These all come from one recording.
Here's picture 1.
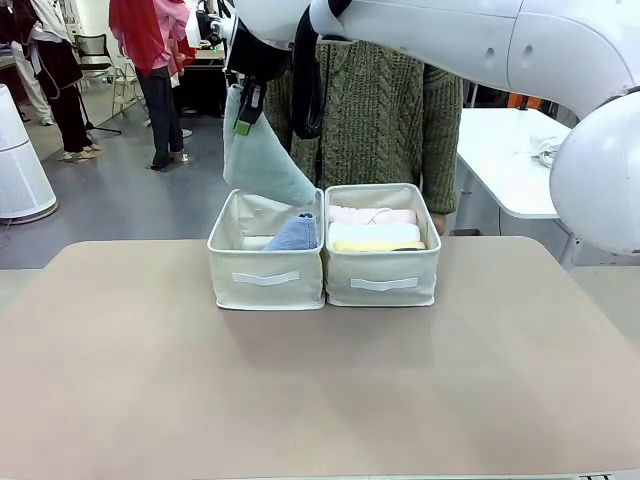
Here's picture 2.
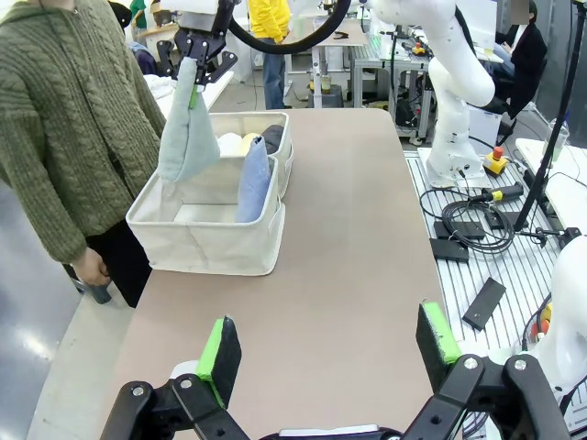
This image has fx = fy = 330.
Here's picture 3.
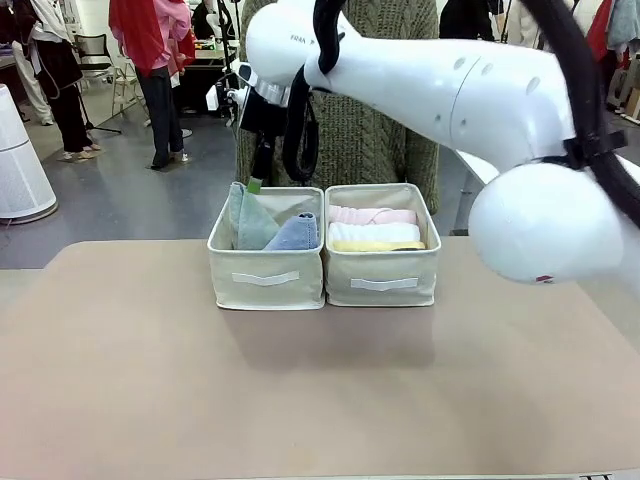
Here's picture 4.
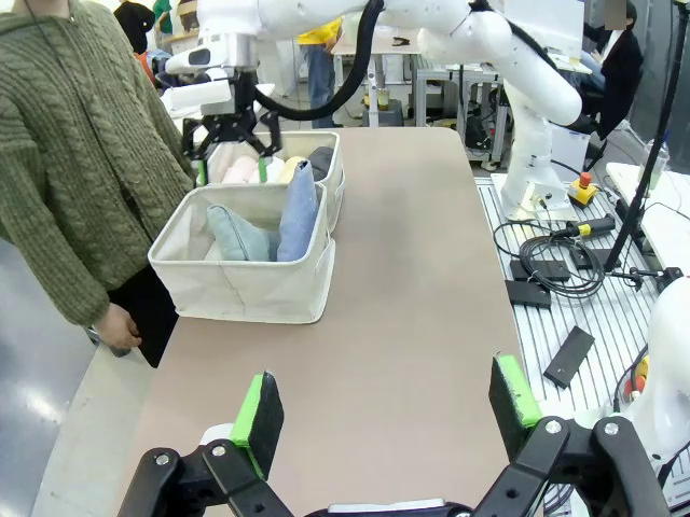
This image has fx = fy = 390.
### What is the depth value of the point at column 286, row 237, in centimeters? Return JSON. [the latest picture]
{"value_cm": 65.0}

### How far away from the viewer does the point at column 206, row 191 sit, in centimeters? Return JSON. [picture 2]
{"value_cm": 78.9}

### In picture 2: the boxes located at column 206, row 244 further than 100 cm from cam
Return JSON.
{"value": false}

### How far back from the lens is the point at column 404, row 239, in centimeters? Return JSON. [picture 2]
{"value_cm": 68.7}

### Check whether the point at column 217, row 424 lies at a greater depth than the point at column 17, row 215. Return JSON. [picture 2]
{"value": false}

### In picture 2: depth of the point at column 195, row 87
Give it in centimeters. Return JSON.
{"value_cm": 46.1}

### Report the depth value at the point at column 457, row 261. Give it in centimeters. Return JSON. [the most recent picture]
{"value_cm": 72.8}

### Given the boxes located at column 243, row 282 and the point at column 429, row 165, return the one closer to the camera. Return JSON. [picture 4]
{"value": "boxes located at column 243, row 282"}

